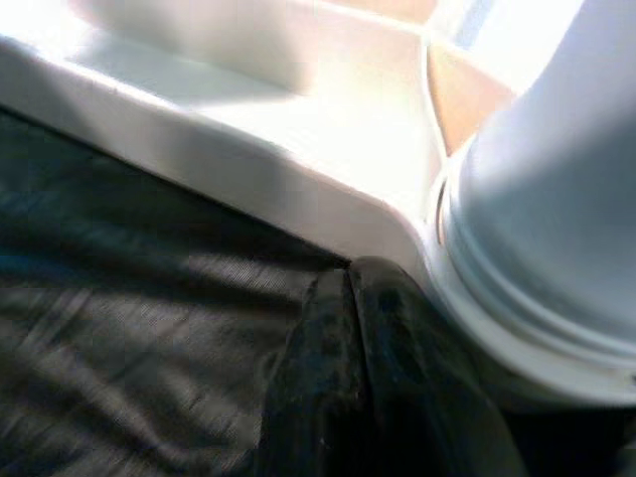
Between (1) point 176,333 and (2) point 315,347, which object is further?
(1) point 176,333

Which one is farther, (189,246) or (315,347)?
(189,246)

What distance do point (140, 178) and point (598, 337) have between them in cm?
12.5

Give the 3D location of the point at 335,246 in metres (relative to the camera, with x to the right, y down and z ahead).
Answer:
(0.004, 0.002, 0.096)

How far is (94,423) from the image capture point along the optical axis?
0.093 m

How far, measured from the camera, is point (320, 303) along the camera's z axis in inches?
2.82

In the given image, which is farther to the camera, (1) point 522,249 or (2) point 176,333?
(2) point 176,333

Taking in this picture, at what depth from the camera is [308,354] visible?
0.203 feet

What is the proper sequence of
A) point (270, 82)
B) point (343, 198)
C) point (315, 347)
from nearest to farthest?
point (315, 347)
point (343, 198)
point (270, 82)

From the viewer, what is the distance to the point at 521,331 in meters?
0.069

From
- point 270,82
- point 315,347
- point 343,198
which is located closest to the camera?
point 315,347

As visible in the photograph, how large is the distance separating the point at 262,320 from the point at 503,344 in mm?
56

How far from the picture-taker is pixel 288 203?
0.319 feet

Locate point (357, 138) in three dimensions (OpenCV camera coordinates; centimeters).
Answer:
(1.3, -3.4, 13.7)

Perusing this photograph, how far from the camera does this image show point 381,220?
85mm

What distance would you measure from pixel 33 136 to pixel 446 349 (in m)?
0.154

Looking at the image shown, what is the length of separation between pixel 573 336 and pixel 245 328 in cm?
7.0

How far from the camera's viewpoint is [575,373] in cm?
6.7

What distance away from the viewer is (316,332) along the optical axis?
6.5 cm

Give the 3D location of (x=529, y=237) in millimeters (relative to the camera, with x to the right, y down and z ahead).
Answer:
(35, 0, 67)

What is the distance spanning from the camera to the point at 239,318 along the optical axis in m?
0.104

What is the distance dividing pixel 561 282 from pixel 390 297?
27 mm

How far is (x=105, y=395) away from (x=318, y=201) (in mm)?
68
